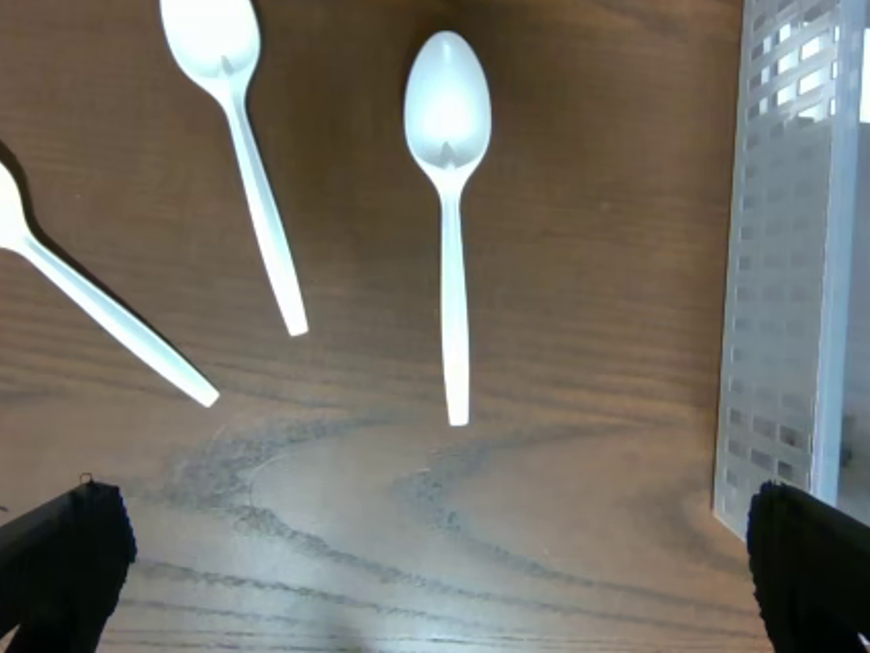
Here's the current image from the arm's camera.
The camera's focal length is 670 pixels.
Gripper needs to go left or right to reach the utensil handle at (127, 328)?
left
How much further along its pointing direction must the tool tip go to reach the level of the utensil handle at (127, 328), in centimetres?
about 17.3 centimetres
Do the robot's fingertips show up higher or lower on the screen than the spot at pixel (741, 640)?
higher
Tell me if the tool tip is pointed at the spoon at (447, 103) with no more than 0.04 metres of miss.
yes
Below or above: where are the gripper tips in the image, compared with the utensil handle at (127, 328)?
below
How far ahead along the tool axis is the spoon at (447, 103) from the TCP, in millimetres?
about 220 millimetres
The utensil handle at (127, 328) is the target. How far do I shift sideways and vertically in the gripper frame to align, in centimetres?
left 12.8 centimetres, down 6.8 centimetres
